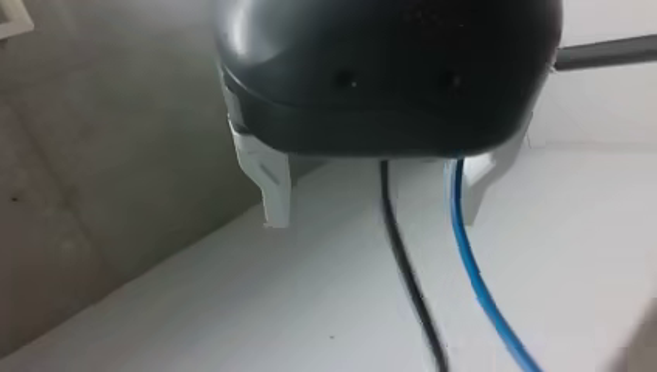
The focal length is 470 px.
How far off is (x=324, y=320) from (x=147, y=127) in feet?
4.043

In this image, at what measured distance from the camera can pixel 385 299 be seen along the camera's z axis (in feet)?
4.310

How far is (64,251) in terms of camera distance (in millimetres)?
1911

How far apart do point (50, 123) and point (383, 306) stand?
146.4 centimetres

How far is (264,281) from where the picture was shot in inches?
65.99

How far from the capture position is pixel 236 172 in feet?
7.633

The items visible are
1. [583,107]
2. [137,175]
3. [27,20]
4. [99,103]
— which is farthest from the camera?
[137,175]

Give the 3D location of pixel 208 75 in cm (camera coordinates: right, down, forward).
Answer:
(-57.0, -57.0, 214.4)

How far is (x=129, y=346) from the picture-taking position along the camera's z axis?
155.9 centimetres

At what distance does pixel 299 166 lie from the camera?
2.676 metres

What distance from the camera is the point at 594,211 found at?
1144 mm

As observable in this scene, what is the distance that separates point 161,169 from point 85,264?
1.642 ft

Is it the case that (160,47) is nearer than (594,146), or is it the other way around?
(594,146)

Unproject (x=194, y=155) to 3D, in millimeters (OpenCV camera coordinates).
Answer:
(-644, -207, 2178)

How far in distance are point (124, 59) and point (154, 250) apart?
0.829 meters

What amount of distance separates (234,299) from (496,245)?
905mm

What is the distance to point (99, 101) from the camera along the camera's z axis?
1.909m

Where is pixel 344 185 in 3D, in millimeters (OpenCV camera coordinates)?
(54, -76, 2313)

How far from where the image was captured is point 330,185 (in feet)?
7.817

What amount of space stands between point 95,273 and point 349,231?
1102 millimetres

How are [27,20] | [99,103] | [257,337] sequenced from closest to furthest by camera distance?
1. [257,337]
2. [27,20]
3. [99,103]

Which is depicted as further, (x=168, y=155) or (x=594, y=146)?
(x=168, y=155)

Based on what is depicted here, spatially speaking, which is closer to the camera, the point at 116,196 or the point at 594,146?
the point at 594,146
